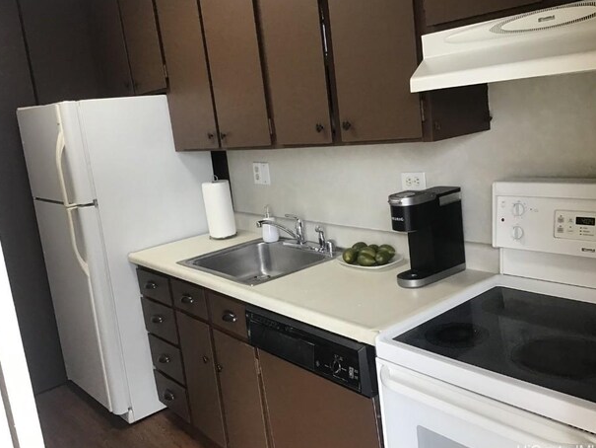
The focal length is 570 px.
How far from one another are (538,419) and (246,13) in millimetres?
1708

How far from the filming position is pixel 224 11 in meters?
2.28

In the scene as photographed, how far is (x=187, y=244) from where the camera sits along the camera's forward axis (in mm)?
2943

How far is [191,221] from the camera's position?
10.1ft

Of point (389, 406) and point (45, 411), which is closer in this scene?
point (389, 406)

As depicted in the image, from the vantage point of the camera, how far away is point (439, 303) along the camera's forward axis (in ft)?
5.58

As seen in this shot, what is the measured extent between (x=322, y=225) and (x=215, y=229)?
641 mm

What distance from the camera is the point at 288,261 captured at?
2692 millimetres

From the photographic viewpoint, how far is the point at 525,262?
178cm

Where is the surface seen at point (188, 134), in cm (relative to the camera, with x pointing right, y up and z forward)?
(-54, 44, 280)

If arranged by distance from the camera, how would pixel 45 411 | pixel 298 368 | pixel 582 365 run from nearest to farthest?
pixel 582 365, pixel 298 368, pixel 45 411

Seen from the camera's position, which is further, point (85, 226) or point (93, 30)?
point (93, 30)

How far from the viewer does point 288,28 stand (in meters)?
2.01

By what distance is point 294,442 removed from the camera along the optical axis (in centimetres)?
197

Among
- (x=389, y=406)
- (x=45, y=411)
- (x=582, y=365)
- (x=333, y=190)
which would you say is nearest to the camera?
(x=582, y=365)

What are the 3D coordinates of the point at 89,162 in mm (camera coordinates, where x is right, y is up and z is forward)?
(-1001, 295, 2709)

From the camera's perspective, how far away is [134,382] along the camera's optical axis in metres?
2.95

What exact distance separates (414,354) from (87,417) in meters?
2.42

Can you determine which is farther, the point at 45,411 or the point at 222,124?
the point at 45,411

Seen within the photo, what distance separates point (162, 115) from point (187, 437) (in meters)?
1.63

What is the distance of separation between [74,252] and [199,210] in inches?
26.5

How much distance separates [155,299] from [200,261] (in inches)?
14.2

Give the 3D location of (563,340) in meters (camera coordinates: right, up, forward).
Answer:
(0.67, -0.29, 1.43)
